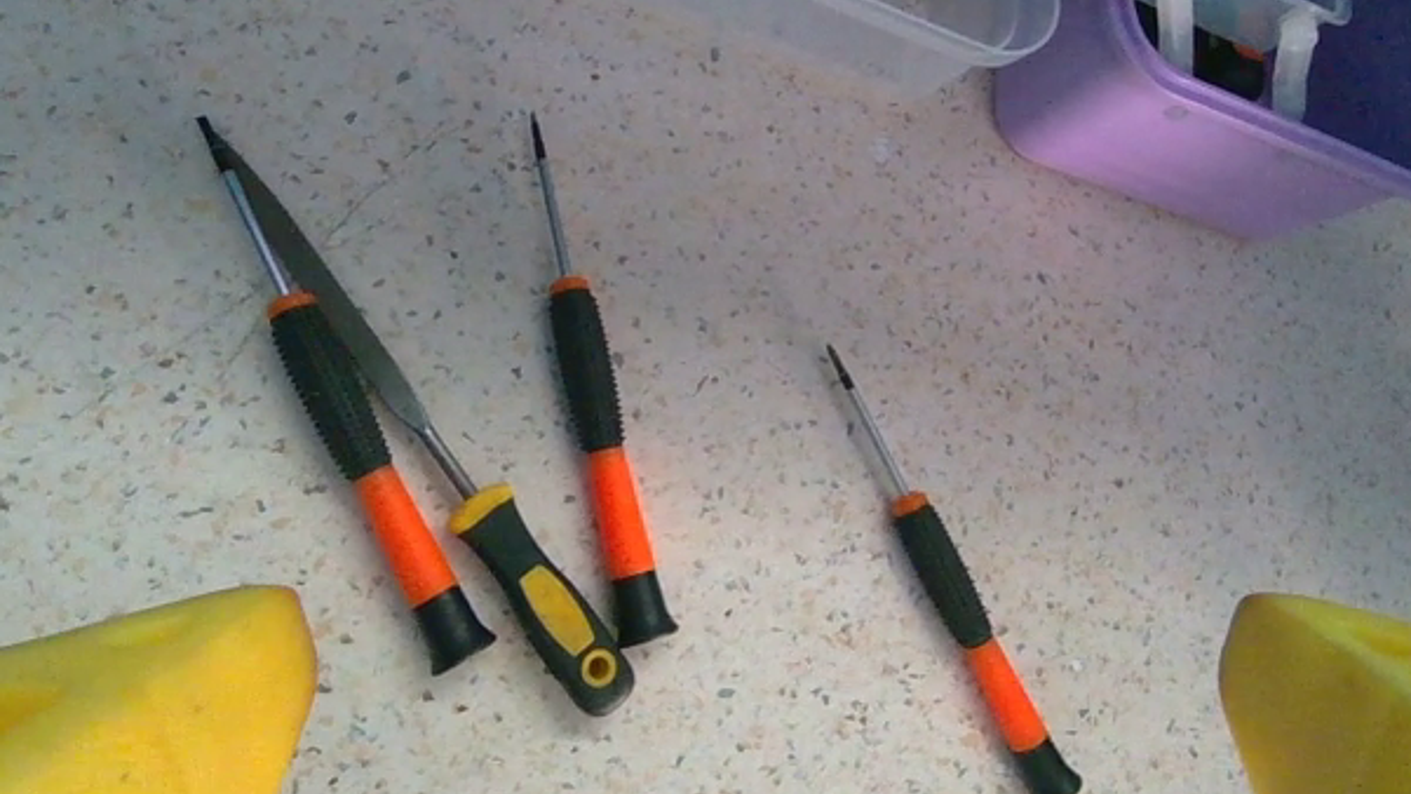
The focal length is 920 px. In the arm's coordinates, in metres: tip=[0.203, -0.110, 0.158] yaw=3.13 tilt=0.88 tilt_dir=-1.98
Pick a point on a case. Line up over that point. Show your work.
Case: pixel (1245, 144)
Going straight down, the gripper lands at: (515, 616)
Gap right in the image ≈ 0.206 m
Gap up in the image ≈ 0.143 m
Image right, in the arm's axes = (cos(yaw), sin(yaw)) = (cos(3.13), sin(3.13)) = (-1.000, 0.012)
Image up, in the arm's axes = (-sin(yaw), cos(yaw)) = (-0.012, -1.000)
Move = gap right · image right + gap up · image up = 0.206 · (-1.000, 0.012) + 0.143 · (-0.012, -1.000) = (-0.208, -0.141) m
Target = tip + move = (0.203, -0.110) + (-0.208, -0.141) = (-0.005, -0.251) m
Length of the move = √((-0.208)² + (-0.141)²) = 0.251 m
Lined up before the move (within 0.02 m)? 0.251 ≥ 0.02, so no
